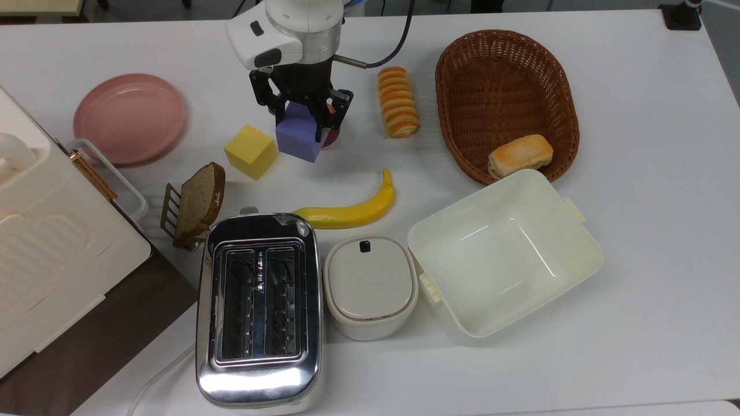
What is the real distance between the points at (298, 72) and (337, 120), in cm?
10.8
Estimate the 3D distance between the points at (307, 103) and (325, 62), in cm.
8.0
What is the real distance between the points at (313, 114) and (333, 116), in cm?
3.4
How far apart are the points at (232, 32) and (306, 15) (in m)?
0.091
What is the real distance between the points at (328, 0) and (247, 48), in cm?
10.3
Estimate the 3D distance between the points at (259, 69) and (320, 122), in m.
0.107
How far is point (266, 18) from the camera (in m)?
0.574
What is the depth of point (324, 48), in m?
0.590
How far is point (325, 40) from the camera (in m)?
0.581
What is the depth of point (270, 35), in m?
0.566
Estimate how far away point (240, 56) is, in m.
0.570
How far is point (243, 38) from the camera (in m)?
0.569
